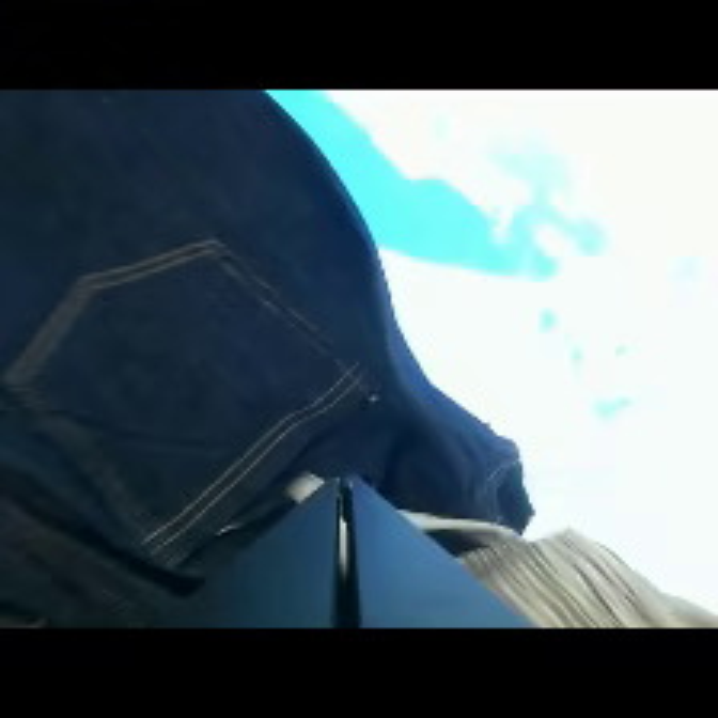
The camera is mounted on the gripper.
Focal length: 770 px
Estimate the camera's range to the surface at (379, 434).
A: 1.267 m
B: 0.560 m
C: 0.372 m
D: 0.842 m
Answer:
C
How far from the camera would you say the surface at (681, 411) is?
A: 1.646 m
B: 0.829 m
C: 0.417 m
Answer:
C
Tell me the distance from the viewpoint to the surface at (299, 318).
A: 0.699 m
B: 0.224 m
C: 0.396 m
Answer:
C
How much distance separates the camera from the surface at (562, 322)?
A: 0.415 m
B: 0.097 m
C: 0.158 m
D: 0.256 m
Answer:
A
